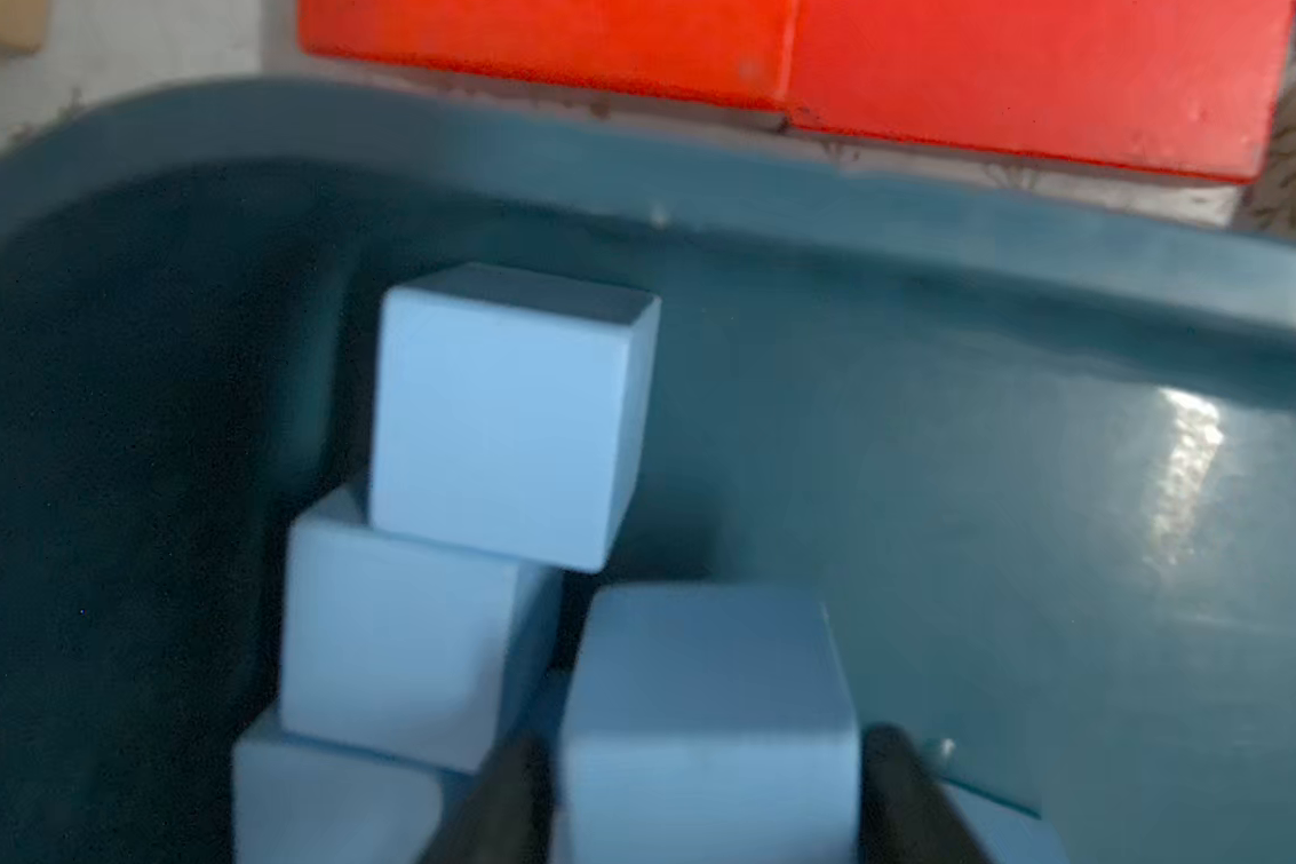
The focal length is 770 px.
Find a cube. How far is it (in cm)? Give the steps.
Pixel: (421, 628)
Edge pixels: (385, 752), (431, 544)
Size in pixels = sqrt((431 - 385)**2 + (752 - 544)**2) = 213 px
Real size ~ 2.7 cm
Distance = focal length * real size / size in pixels = 770 * 2.7 / 213 = 9.8 cm
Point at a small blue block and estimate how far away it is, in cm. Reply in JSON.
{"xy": [336, 814], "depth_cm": 9.8}
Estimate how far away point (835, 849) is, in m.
0.077
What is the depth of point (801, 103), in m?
0.097
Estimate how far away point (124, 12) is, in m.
0.112
